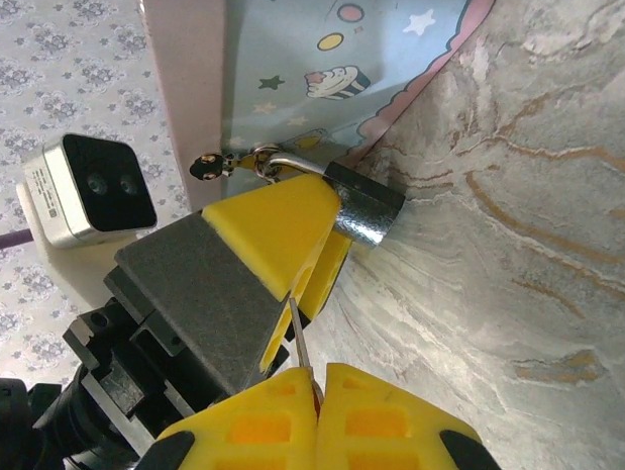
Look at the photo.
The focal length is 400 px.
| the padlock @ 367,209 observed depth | 14 centimetres |
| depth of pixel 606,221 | 7 centimetres |
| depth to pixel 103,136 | 69 centimetres |
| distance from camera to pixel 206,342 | 11 centimetres |
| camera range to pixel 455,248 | 11 centimetres |
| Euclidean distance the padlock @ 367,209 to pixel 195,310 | 6 centimetres |
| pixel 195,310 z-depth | 12 centimetres |
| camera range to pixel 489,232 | 10 centimetres |
